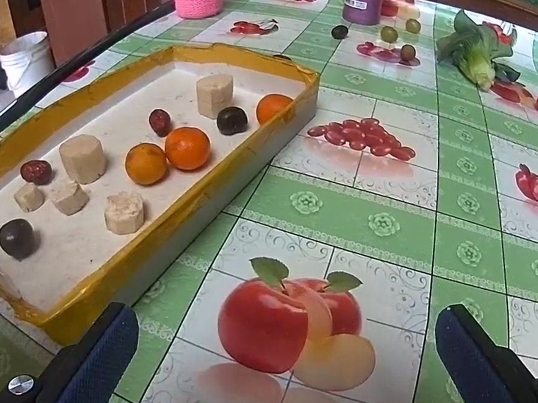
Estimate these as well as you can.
Q1. Going by the picture, should the dark wrinkled fruit at (16, 236) be shifted right or left to make it more off-centre?
a) right
b) left
A1. b)

Q2. Suppose an object were set at the exact midpoint of the orange at (186, 146) and the dark wrinkled fruit at (16, 236). Would it show up left of the orange at (186, 146) in the image?
a) no
b) yes
A2. b)

Q3. If you cut the photo in half but wanted to keep the orange at (186, 146), which half would you keep, left or right?
a) right
b) left
A3. b)

